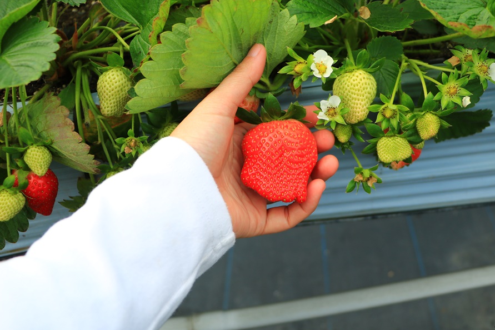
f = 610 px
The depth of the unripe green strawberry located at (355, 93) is 46.0 cm.
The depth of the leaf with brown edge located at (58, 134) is 49.2 cm.
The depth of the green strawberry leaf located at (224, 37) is 43.2 cm.
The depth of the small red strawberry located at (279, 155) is 46.9 cm.
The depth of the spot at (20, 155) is 49.8 cm.
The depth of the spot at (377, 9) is 48.2 cm.
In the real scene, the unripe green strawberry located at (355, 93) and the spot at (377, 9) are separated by 7.4 cm, point to point.
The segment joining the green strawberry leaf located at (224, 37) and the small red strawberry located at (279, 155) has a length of 9.8 cm.
